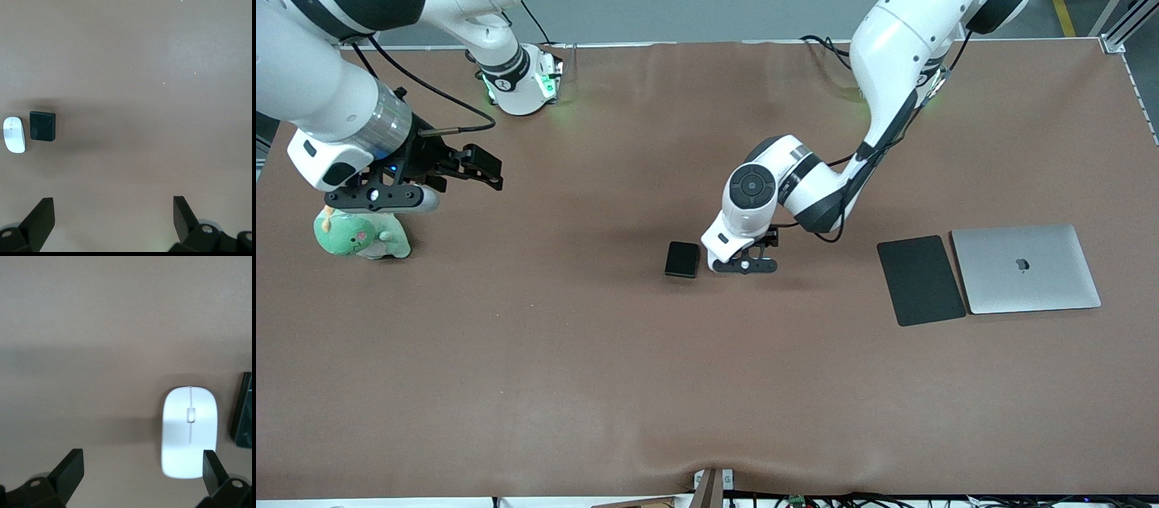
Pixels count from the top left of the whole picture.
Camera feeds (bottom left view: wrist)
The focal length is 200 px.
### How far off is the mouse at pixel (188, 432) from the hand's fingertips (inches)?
2.4

